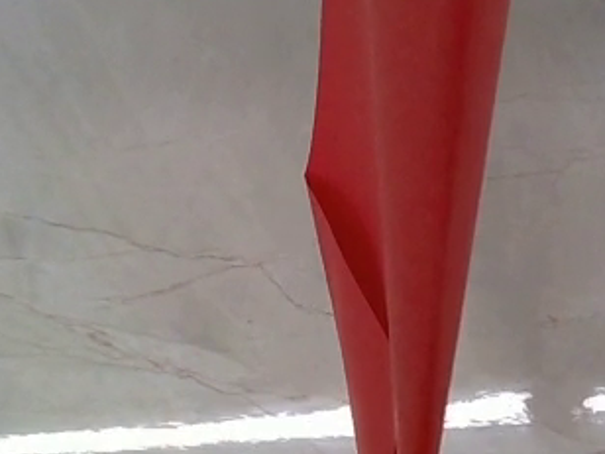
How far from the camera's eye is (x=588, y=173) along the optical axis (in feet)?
0.624

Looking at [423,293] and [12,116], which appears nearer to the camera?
[423,293]

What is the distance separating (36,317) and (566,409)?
0.147 meters

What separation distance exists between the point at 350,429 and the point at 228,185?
74 mm

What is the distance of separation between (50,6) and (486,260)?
0.409 feet

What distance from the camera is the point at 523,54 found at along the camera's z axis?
0.187 meters

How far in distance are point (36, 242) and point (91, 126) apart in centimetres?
3.5

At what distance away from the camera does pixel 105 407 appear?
0.219 meters

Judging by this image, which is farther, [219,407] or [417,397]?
[219,407]

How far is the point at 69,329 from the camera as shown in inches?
8.50

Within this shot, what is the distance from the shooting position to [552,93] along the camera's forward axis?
0.617 feet

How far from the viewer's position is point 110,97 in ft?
0.665

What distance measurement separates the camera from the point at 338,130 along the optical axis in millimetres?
193

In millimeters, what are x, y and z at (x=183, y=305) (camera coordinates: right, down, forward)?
(-31, 21, 211)

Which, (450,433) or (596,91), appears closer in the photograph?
(596,91)

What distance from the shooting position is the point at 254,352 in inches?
8.29

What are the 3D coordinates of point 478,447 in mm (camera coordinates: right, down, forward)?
(49, 61, 207)
